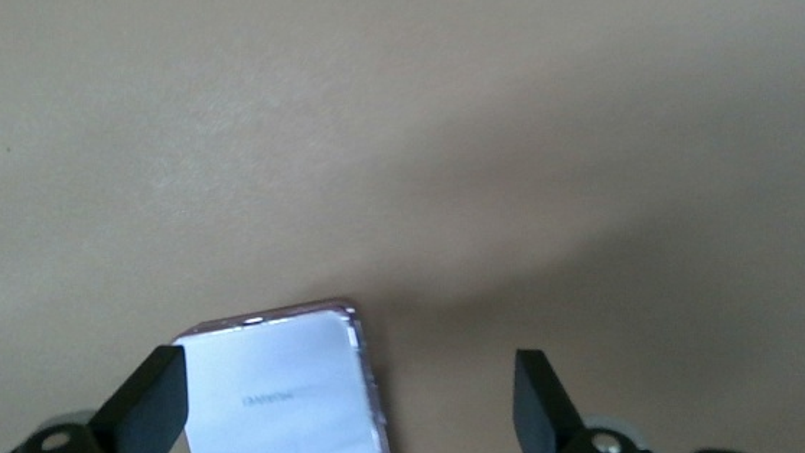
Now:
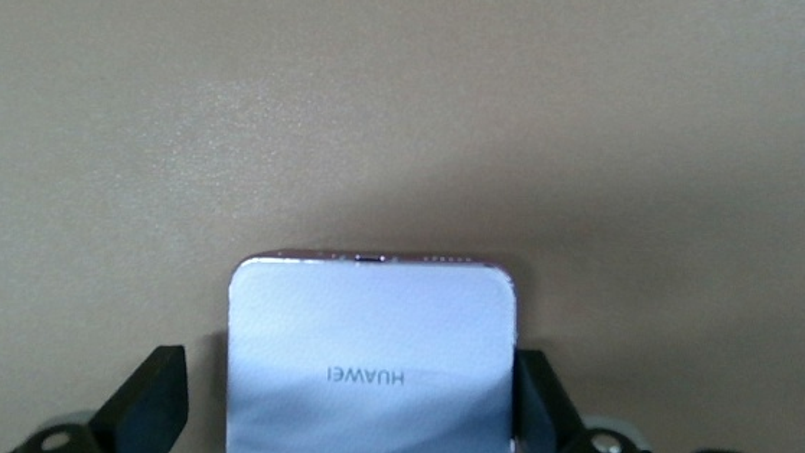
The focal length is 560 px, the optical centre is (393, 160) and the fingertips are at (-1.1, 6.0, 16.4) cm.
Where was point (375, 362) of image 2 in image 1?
[272, 389]
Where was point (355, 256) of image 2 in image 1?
[244, 321]
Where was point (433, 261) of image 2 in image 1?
[295, 314]
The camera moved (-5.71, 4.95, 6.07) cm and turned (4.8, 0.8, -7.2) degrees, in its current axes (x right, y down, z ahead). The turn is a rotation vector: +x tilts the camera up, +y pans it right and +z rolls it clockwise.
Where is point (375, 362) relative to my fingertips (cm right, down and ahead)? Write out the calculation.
In image 1: (272, 389)
Lens distortion: small
With the camera's turn undone = (272, 389) rotated by (-4.8, -0.8, 7.2) degrees = (227, 428)
Shift in x = 227 - 375 = -148 px
Pixels from centre = 227 - 393 = -166 px
Depth = (focal length * move right - pixels from centre * move ahead) / shift = (560 * (-5.71) - (-166) * 6.07) / (-148) = (-3197.6 - (-1007.62)) / (-148) = -2189.98 / (-148) = 14.8 cm
Right of the camera = (x - centre x) * depth / focal length = (375 - 393) * 14.8 / 560 = -0.5 cm
Down from the camera = (y - centre y) * depth / focal length = (362 - 160) * 14.8 / 560 = 5.3 cm
Offset = (right, down, depth) - fingertips = (-0.5, 5.3, 14.8) - (-1.1, 6.0, 16.4) = (0.6, -0.7, -1.6) cm
Would closing now pinch that exact spot? yes
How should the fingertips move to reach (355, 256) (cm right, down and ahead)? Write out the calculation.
In image 1: (244, 321)
Lens distortion: small
With the camera's turn undone = (244, 321) rotated by (-4.8, -0.8, 7.2) degrees = (209, 352)
Shift in x = 209 - 355 = -146 px
Pixels from centre = 209 - 393 = -184 px
Depth = (focal length * move right - pixels from centre * move ahead) / shift = (560 * (-5.71) - (-184) * 6.07) / (-146) = (-3197.6 - (-1116.88)) / (-146) = -2080.72 / (-146) = 14.3 cm
Right of the camera = (x - centre x) * depth / focal length = (355 - 393) * 14.3 / 560 = -1.0 cm
Down from the camera = (y - centre y) * depth / focal length = (256 - 160) * 14.3 / 560 = 2.5 cm
Offset = (right, down, depth) - fingertips = (-1.0, 2.5, 14.3) - (-1.1, 6.0, 16.4) = (0.1, -3.5, -2.1) cm
Would closing now pinch that exact spot? no
